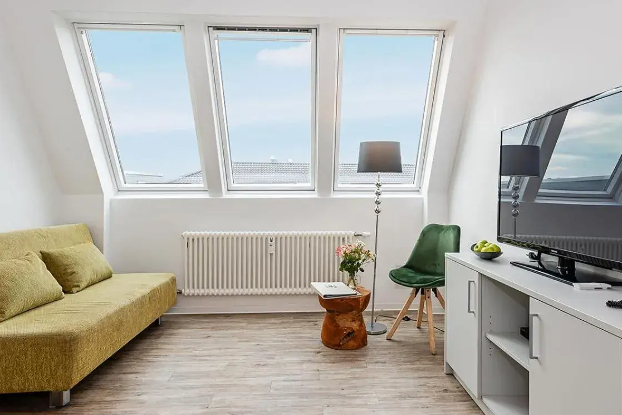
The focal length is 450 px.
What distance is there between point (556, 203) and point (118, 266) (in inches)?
149

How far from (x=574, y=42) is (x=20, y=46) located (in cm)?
386

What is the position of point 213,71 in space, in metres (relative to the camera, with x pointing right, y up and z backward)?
(-0.86, 1.19, -3.96)

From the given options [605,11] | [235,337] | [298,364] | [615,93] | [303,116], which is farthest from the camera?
[303,116]

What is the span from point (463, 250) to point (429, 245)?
0.38 m

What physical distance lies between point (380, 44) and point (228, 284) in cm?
261

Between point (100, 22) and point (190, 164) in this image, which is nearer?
point (100, 22)

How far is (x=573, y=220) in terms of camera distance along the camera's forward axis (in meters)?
2.05

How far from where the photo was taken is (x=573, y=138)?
6.70 ft

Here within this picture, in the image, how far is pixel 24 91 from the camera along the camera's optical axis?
12.1ft

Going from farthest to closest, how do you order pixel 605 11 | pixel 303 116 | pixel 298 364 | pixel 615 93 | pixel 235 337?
pixel 303 116, pixel 235 337, pixel 298 364, pixel 605 11, pixel 615 93

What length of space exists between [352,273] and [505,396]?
1441mm

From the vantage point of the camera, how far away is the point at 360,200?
446cm

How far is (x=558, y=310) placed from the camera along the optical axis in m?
1.68

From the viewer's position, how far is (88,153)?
158 inches

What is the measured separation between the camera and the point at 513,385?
2408 mm

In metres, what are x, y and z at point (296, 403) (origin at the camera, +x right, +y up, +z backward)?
(-0.08, -1.07, -2.50)

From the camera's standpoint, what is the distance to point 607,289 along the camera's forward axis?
1.88m

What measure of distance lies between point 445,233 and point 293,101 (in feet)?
5.97

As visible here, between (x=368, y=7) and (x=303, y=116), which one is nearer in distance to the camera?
(x=368, y=7)

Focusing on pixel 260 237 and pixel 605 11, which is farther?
pixel 260 237

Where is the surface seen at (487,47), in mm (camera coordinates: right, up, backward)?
(1376, 1249, -3541)

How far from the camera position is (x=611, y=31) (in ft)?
6.90
